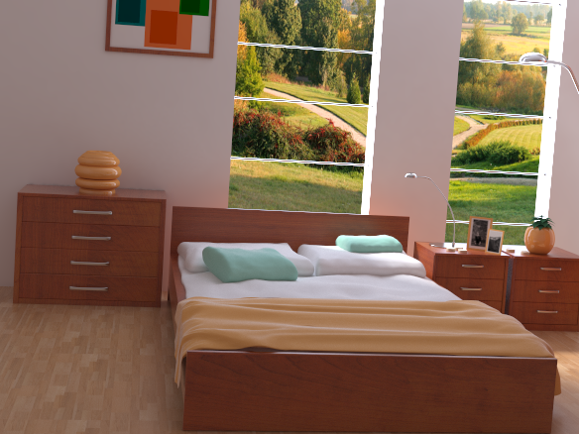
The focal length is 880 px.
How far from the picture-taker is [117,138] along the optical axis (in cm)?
523

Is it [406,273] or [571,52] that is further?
[571,52]

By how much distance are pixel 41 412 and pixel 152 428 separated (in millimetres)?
437

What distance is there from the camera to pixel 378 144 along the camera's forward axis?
550 centimetres

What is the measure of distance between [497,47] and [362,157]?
1474 mm

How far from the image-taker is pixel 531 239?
5.09 m

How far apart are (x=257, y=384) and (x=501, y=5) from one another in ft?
16.9

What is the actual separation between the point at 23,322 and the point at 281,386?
1811 millimetres

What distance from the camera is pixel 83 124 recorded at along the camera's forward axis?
5.19 meters

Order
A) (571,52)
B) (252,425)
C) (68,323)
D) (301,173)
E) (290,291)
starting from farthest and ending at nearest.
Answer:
(301,173) → (571,52) → (68,323) → (290,291) → (252,425)

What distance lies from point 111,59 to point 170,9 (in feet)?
1.51

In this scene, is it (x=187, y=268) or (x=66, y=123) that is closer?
(x=187, y=268)

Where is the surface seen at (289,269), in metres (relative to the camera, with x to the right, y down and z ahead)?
(0.00, 0.26, 4.48)

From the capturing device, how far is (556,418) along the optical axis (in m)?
3.68

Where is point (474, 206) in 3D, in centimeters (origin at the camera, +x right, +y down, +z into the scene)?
(159, -9, 764)

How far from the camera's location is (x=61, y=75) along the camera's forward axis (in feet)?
16.8

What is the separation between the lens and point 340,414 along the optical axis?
11.0 ft

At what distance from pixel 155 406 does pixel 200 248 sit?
1.35m

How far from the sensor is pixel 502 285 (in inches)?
198

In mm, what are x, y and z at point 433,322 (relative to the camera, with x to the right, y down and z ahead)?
(602, 439, 3731)

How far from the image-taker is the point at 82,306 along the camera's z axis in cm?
491

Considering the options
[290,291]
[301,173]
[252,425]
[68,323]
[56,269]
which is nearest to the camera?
[252,425]

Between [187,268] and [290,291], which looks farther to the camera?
[187,268]
